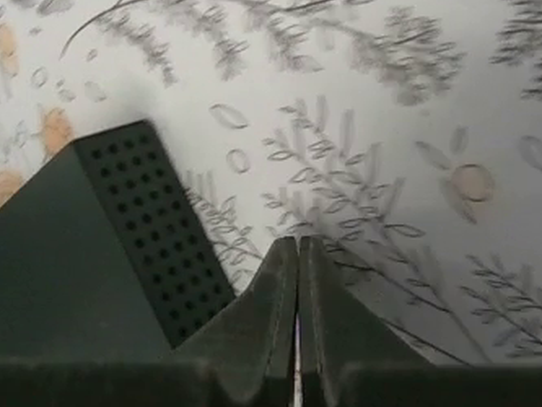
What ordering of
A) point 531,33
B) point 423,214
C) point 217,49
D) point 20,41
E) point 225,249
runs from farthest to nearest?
point 20,41 > point 225,249 > point 217,49 > point 423,214 > point 531,33

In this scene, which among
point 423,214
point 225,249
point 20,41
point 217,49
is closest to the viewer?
point 423,214

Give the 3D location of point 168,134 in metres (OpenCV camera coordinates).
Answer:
(-0.028, -0.019, 0.175)

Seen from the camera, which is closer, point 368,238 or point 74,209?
point 368,238

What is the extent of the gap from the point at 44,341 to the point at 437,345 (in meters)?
0.128

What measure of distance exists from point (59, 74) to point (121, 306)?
3.13 inches

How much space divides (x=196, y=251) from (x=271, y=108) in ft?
0.155

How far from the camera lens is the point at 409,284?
0.138 metres

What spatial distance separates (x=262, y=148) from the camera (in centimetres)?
15.4

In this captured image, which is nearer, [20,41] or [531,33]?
[531,33]

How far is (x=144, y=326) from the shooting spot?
0.540 feet

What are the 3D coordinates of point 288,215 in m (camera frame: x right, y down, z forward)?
(0.004, 0.003, 0.155)

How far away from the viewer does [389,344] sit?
8.5 centimetres

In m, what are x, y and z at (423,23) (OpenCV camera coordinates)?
(0.028, -0.033, 0.116)

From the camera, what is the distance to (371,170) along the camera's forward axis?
0.440ft

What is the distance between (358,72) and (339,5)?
0.014m

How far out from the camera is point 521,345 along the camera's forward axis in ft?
0.407

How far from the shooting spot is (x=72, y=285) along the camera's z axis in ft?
0.604

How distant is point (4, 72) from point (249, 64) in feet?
0.385

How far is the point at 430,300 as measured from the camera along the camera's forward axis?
0.135m

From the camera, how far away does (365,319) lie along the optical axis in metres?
0.094

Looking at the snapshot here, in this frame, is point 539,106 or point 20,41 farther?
point 20,41
